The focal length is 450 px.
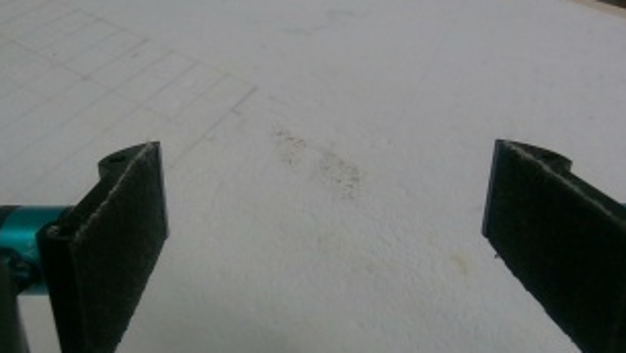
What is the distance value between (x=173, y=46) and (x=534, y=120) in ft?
0.69

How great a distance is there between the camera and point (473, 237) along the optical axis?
0.633ft

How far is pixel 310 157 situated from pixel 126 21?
0.16 meters

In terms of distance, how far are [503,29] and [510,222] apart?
0.27 m

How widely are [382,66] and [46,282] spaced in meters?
0.24

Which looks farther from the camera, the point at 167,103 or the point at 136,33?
the point at 136,33

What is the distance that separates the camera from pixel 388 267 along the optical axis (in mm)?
177

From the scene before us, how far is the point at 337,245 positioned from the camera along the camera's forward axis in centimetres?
18.0

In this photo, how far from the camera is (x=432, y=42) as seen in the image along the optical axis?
0.981 feet

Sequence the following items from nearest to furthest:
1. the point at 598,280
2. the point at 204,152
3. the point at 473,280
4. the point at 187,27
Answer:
the point at 598,280 → the point at 473,280 → the point at 204,152 → the point at 187,27

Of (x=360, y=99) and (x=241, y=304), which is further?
(x=360, y=99)

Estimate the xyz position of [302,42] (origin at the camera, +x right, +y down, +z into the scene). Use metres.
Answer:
(-0.007, -0.085, 0.278)

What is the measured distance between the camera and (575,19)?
1.160 feet

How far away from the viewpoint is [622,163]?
9.52 inches

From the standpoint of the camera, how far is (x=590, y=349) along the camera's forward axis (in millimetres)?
77

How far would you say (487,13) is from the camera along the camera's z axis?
34.1cm

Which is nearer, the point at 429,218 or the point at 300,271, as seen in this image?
the point at 300,271

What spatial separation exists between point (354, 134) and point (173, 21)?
14.3 centimetres

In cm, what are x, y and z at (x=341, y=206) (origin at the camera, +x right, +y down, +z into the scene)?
(1.2, 1.2, 19.3)

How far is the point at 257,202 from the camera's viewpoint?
18.8 cm

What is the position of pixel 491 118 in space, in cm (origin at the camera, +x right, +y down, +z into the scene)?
(9.8, -3.3, 25.2)

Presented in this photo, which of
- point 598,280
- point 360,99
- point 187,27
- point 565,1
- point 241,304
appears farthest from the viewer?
point 565,1

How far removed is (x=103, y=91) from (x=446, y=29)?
22.9 cm
